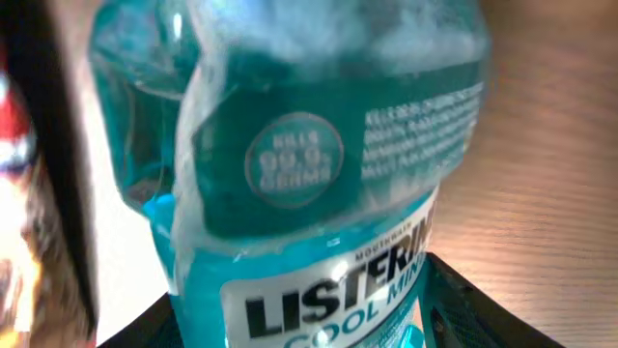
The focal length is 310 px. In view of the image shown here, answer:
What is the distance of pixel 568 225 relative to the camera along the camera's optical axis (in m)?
0.13

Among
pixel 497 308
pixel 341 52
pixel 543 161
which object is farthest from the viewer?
pixel 543 161

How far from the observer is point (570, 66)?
0.09 meters

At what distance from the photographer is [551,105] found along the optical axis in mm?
99

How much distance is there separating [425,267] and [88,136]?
0.10 meters

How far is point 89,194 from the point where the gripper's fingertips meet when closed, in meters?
0.07

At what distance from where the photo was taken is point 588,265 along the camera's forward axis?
5.77 inches

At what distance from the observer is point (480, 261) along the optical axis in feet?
0.42

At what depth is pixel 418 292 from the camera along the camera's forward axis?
93 mm

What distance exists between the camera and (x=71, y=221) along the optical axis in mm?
101

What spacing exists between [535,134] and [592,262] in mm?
91

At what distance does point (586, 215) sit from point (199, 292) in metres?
0.15

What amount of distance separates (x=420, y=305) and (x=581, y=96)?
0.09 meters

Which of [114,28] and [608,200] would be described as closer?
[114,28]

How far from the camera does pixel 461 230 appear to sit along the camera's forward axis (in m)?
0.12

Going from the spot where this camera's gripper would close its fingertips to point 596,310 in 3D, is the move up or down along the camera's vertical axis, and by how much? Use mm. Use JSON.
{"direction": "down", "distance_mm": 40}

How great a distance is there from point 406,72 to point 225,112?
0.176 ft

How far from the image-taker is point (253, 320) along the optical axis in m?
0.07

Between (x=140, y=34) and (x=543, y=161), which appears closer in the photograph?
(x=140, y=34)

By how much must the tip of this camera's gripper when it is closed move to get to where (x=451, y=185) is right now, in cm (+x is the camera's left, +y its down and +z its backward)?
(-4.9, -3.1, -1.1)

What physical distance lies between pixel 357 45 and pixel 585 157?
0.315ft

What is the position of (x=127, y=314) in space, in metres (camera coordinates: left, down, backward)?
(0.063, 0.050, -0.110)

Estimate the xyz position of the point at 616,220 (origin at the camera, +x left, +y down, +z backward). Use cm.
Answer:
(-13.5, 2.1, -13.5)

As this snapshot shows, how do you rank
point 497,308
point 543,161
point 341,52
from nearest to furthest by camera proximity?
1. point 497,308
2. point 341,52
3. point 543,161

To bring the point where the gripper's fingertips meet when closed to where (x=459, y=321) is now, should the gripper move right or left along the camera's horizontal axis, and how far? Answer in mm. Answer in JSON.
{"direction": "right", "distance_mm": 35}

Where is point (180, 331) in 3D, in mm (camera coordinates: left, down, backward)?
(29, 36, -70)
